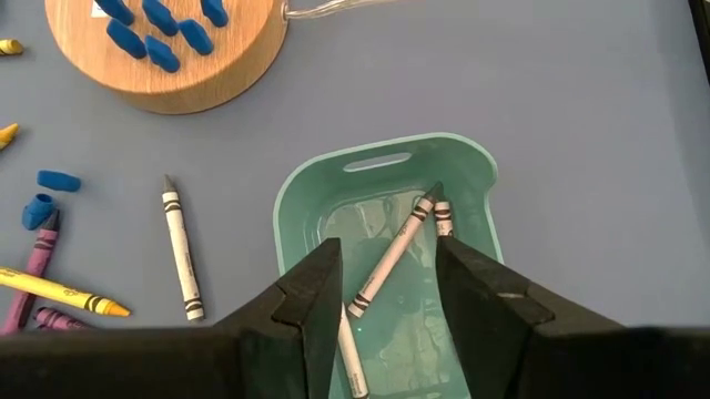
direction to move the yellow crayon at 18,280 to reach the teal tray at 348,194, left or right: right
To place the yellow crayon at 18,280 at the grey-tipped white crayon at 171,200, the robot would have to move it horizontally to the right in the image.
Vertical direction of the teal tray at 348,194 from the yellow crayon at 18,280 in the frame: up
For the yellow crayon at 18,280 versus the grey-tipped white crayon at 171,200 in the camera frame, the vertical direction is down.
